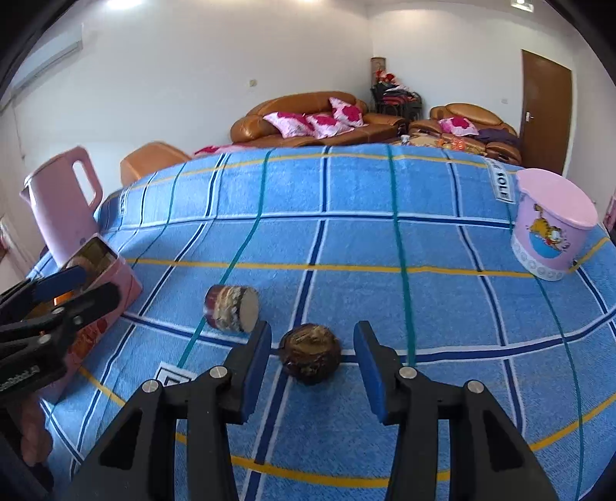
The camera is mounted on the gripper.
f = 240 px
The spot at x=259, y=160 lies at roughly 28.3 cm from the camera.
The depth of the spot at x=424, y=148 is 25.1 cm.
The spot at x=304, y=350 has a depth from the camera of 12.7 cm.
From the viewpoint of this photo, the spot at x=489, y=369 is 11.2 cm away.
The spot at x=424, y=148 and the spot at x=259, y=160 sit about 21.6 cm from each other.
The vector from the spot at x=489, y=369 to the spot at x=342, y=371 has a length of 10.1 cm.
A straight line from the spot at x=304, y=350 to the spot at x=338, y=351 would be 2.2 cm long.
